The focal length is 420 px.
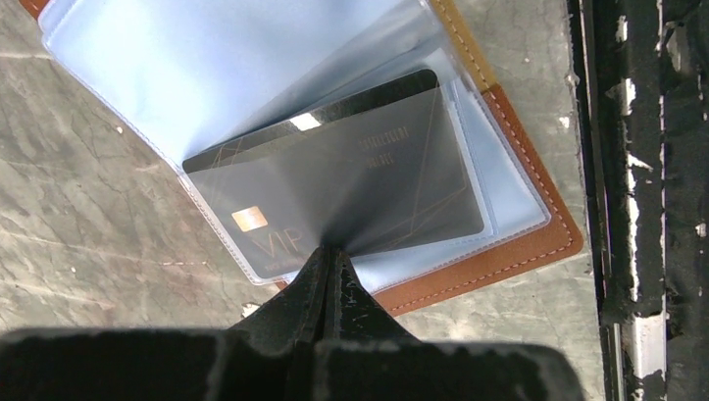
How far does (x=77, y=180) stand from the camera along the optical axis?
162mm

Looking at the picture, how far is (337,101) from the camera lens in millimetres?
117

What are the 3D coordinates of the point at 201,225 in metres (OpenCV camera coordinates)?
(-0.059, 0.009, 0.161)

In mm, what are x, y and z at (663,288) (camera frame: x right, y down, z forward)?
(104, 30, 141)

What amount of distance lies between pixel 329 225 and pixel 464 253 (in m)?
0.04

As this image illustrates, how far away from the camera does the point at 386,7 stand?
110 mm

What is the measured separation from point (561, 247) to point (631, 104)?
0.158 feet

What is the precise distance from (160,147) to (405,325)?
0.11 metres

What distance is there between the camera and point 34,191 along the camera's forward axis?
0.549ft

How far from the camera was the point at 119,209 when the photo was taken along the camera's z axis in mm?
164

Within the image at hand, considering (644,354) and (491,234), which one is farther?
(644,354)

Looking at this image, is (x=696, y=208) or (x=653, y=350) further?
(x=653, y=350)

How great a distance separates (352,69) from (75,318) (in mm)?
178

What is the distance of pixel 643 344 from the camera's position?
152 millimetres

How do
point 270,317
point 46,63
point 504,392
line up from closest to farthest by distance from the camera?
point 504,392
point 270,317
point 46,63

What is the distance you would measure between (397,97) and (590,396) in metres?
0.15

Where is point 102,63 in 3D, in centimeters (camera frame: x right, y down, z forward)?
(-7.6, -4.1, 12.7)

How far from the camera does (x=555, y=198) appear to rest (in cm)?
13.2

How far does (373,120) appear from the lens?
0.12 meters

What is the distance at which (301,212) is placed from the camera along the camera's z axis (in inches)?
5.37

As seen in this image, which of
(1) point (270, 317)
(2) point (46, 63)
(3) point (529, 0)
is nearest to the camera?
(1) point (270, 317)

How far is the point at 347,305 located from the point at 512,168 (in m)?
0.07

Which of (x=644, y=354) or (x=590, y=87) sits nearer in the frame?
(x=590, y=87)
